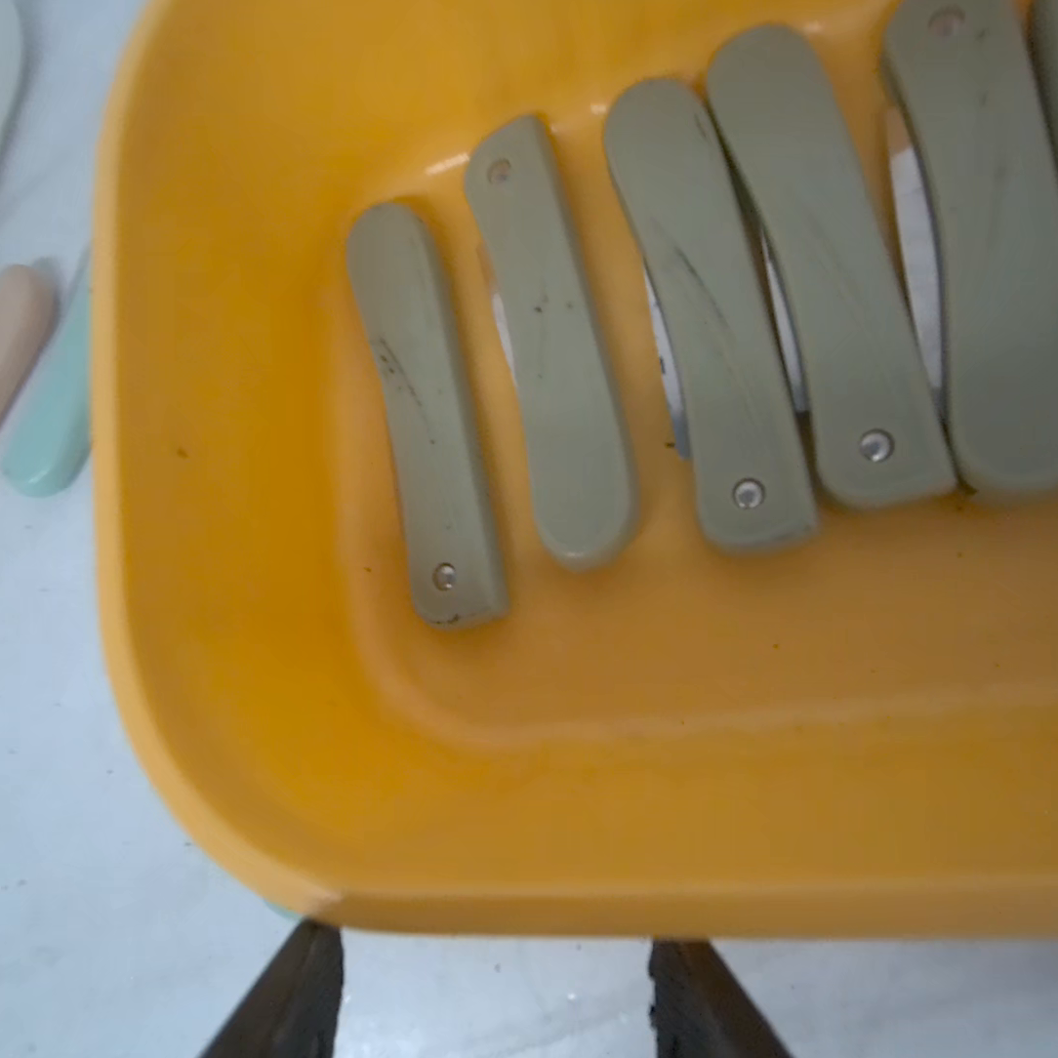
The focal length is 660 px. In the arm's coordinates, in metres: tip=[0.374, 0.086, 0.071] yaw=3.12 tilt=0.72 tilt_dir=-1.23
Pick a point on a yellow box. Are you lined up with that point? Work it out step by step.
Yellow box: pixel (1050, 717)
Where the gripper would land if it went straight down: (569, 871)
Offset right in the image ≈ 0.089 m
Offset up in the image ≈ 0.031 m
Image right, in the arm's axes = (cos(yaw), sin(yaw)) = (cos(3.12), sin(3.12)) = (-1.000, 0.022)
Image up, in the arm's axes = (-sin(yaw), cos(yaw)) = (-0.022, -1.000)
Move = offset right × image right + offset up × image up = 0.089 × (-1.000, 0.022) + 0.031 × (-0.022, -1.000) = (-0.090, -0.029) m
Target = tip + move = (0.374, 0.086) + (-0.090, -0.029) = (0.284, 0.057) m
Length of the move = √((-0.090)² + (-0.029)²) = 0.095 m
Lined up (within 0.02 m)? 0.095 ≥ 0.02, so no
